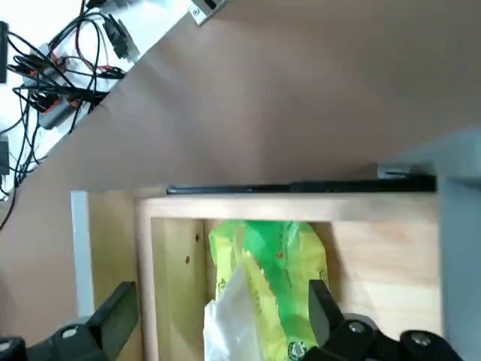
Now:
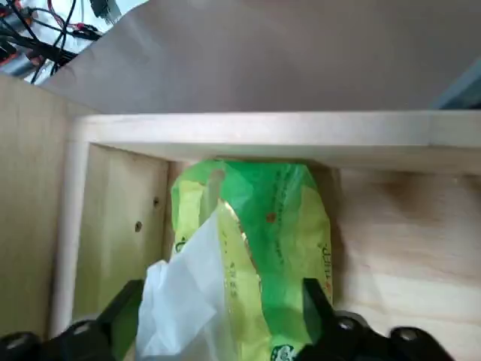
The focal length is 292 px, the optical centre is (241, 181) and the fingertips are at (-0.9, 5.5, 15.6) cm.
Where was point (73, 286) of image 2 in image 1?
[154, 312]
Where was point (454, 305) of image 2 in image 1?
[424, 302]
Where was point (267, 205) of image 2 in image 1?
[276, 248]
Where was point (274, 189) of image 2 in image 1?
[280, 237]
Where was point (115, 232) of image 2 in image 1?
[173, 269]
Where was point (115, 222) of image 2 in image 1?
[172, 262]
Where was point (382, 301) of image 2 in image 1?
[370, 301]
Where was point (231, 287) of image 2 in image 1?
[257, 307]
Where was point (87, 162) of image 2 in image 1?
[151, 231]
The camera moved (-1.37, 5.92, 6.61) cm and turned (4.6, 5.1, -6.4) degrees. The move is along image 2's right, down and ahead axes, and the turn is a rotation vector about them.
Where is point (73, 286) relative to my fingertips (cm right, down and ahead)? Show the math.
In image 1: (154, 312)
Lens distortion: small
Corrected for the turn = (154, 312) rotated by (-4.6, -5.1, 6.4) degrees = (104, 333)
Parallax in y = 333 - 286 = 47 px
Pixels from centre = 333 - 181 = 152 px
Depth = (focal length · move down - pixels from centre · move ahead) / parallax = (292 · 5.92 - 152 · 6.61) / 47 = (1728.64 - 1004.72) / 47 = 723.92 / 47 = 15.4 cm
Right of the camera = (x - centre x) · depth / focal length = (73 - 241) · 15.4 / 292 = -8.9 cm
Down from the camera = (y - centre y) · depth / focal length = (286 - 181) · 15.4 / 292 = 5.5 cm
Offset = (right, down, depth) - fingertips = (-8.9, 5.5, 15.4) - (-0.9, 5.5, 15.6) = (-8.0, 0.0, -0.2) cm
Between the fingers? no
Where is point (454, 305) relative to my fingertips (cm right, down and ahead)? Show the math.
In image 1: (424, 302)
Lens distortion: small
Corrected for the turn = (424, 302) rotated by (-4.6, -5.1, 6.4) degrees = (380, 342)
Parallax in x = 380 - 454 = -74 px
Pixels from centre = 380 - 241 = 139 px
Depth = (focal length · move right - pixels from centre · move ahead) / parallax = (292 · (-1.37) - 139 · 6.61) / (-74) = (-400.04 - 918.79) / (-74) = -1318.83 / (-74) = 17.8 cm
Right of the camera = (x - centre x) · depth / focal length = (454 - 241) · 17.8 / 292 = 13.0 cm
Down from the camera = (y - centre y) · depth / focal length = (305 - 181) · 17.8 / 292 = 7.6 cm
Offset = (right, down, depth) - fingertips = (13.0, 7.6, 17.8) - (-0.9, 5.5, 15.6) = (13.9, 2.1, 2.2) cm
Between the fingers? no
